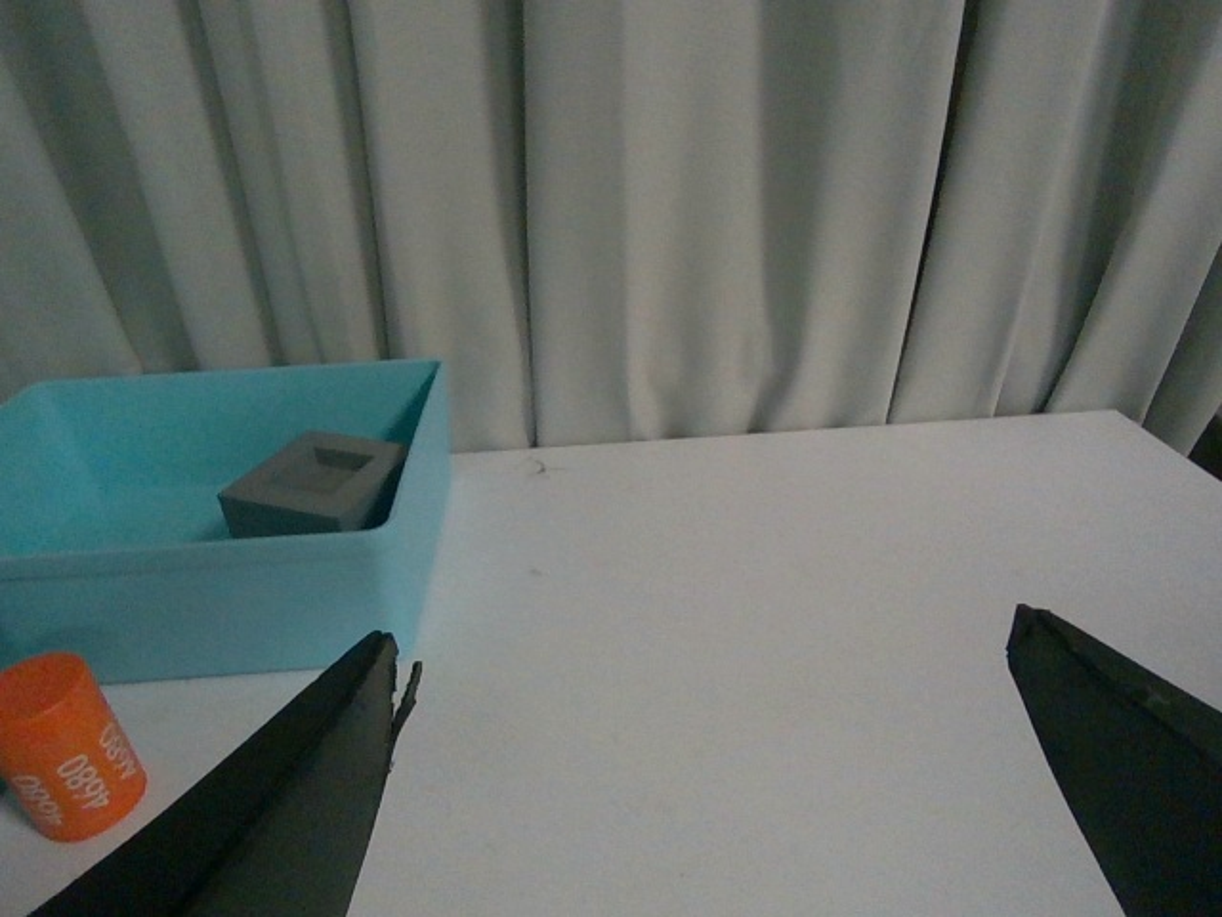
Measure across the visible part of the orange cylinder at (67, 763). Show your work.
True size ≈ 9.1 cm
Opposite edges: (13, 665), (104, 829)
Apparent size = sqrt((104 - 13)^2 + (829 - 665)^2) = 188 px
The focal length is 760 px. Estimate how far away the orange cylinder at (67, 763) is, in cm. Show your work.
Depth = focal length * true size / apparent size = 760 * 9.1 / 188 = 36.8 cm
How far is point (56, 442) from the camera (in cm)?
59.3
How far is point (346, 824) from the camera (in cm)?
8.3
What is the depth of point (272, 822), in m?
0.069
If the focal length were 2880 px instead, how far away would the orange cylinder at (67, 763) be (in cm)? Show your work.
Depth = focal length * true size / apparent size = 2880 * 9.1 / 188 = 139.4 cm
